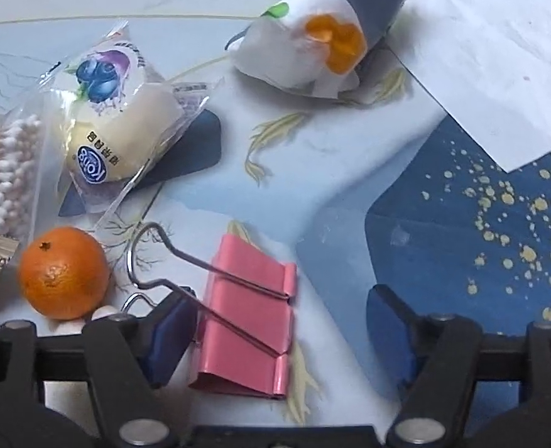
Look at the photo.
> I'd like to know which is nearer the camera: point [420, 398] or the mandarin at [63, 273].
Point [420, 398].
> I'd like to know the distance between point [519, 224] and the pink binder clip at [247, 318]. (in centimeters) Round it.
12 centimeters.
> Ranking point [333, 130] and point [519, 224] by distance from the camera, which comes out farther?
Point [333, 130].
